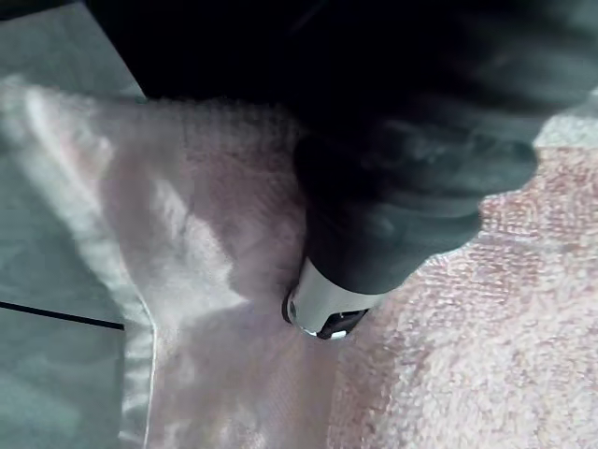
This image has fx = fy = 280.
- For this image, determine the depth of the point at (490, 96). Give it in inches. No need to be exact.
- Looks like 2 in.
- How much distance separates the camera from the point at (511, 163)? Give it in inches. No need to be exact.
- Estimated at 3 in.
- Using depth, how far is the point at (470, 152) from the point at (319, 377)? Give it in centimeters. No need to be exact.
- The distance is about 10 cm.
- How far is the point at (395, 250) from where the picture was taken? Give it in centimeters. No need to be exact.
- Estimated at 8 cm.
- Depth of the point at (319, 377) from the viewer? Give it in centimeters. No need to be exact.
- It's about 12 cm away.
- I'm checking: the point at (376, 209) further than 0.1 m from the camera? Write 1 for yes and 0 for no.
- 0
